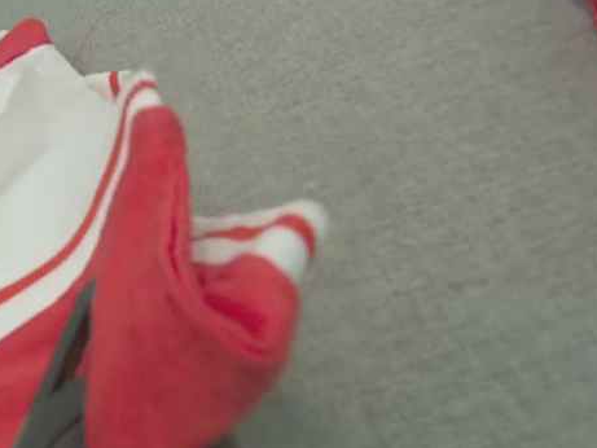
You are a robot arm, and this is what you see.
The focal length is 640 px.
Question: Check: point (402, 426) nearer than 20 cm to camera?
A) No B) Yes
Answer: B

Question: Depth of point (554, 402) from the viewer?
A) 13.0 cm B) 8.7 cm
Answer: A

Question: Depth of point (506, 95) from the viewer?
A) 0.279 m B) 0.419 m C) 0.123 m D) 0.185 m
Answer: D

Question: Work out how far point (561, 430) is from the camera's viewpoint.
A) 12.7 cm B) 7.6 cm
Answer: A

